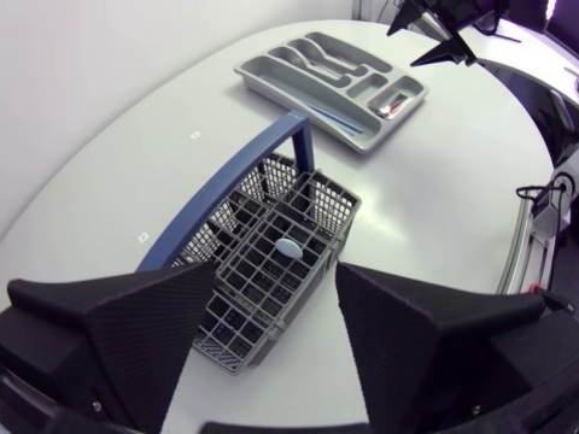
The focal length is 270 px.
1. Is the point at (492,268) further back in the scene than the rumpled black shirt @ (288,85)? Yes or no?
not in frame
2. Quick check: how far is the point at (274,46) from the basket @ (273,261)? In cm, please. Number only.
55.6
